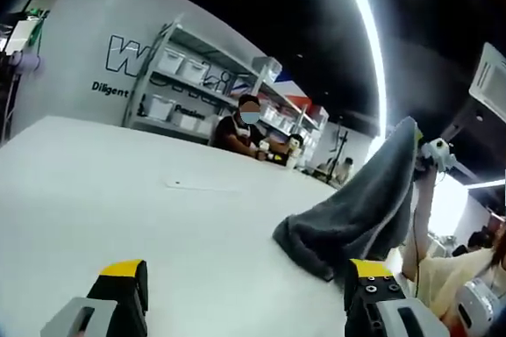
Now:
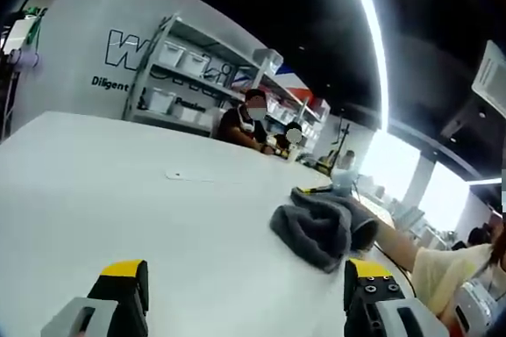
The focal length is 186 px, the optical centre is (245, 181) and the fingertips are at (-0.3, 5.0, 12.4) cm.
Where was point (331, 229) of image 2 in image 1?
[333, 239]
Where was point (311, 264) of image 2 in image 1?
[312, 274]
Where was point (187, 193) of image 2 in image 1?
[187, 202]
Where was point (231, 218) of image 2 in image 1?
[232, 229]
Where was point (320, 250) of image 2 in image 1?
[320, 260]
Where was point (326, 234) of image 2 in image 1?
[328, 244]
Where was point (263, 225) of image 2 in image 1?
[265, 235]
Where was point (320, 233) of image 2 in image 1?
[321, 242]
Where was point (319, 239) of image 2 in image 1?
[319, 249]
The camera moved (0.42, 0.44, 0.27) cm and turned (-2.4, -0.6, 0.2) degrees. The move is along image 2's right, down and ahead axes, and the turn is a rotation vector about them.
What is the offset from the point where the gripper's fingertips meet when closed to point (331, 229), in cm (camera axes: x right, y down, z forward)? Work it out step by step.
In image 1: (333, 239)
Lens distortion: too large to triangulate
Estimated depth ≈ 29.2 cm
Right of the camera ≈ 15.1 cm
Down from the camera ≈ 8.3 cm
From the fingertips = (right, down, depth) - fingertips = (15.1, 8.3, 29.2) - (-0.3, 5.0, 12.4) = (15.4, 3.3, 16.8) cm
Between the fingers? no
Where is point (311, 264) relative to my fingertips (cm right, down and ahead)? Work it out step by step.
In image 1: (312, 274)
Lens distortion: too large to triangulate
Estimated depth ≈ 26.5 cm
Right of the camera ≈ 10.7 cm
Down from the camera ≈ 13.3 cm
From the fingertips = (right, down, depth) - fingertips = (10.7, 13.3, 26.5) - (-0.3, 5.0, 12.4) = (11.0, 8.3, 14.1) cm
Between the fingers? no
